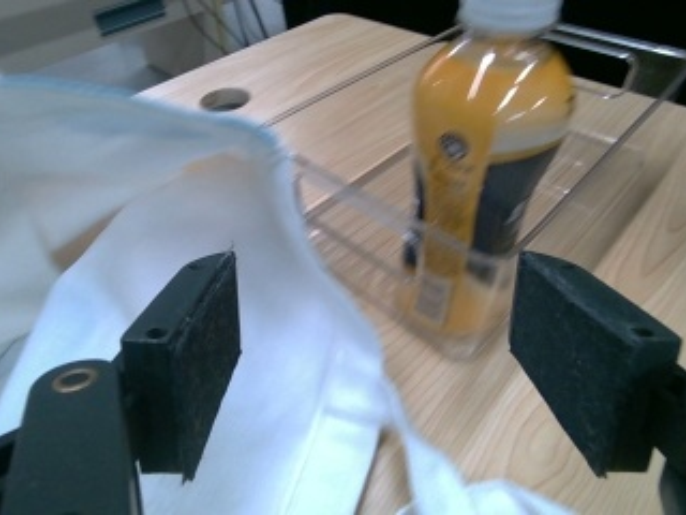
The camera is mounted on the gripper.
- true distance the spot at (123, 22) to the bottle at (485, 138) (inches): 58.3
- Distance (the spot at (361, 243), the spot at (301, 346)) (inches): 4.1
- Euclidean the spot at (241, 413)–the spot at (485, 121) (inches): 5.9
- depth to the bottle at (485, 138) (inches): 6.4
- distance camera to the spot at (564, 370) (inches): 3.3
